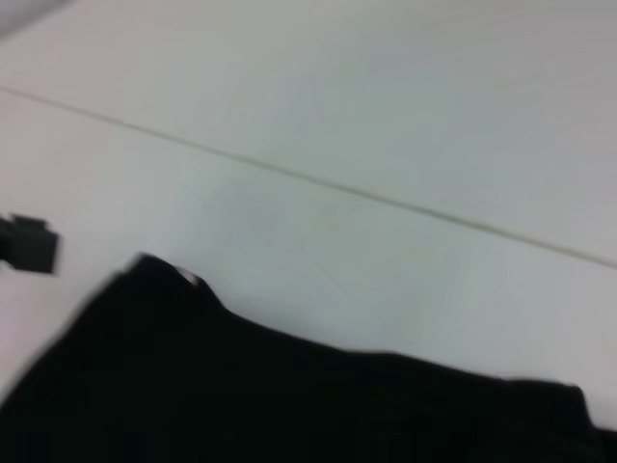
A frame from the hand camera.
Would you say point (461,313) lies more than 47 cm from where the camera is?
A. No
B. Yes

A. No

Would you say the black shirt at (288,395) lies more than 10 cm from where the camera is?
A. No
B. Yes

B. Yes

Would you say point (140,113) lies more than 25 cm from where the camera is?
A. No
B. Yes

B. Yes

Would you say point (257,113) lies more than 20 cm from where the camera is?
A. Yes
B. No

A. Yes

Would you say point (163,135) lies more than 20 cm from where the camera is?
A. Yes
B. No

A. Yes

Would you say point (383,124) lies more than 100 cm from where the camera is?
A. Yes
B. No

B. No

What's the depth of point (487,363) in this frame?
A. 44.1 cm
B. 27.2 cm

B. 27.2 cm

